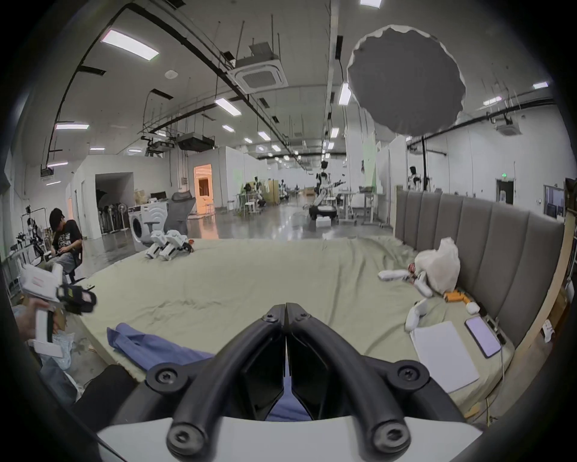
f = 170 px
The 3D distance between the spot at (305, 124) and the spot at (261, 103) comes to 2.30 m.
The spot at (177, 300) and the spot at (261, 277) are 0.37 m apart.
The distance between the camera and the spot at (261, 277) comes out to 0.72 m.
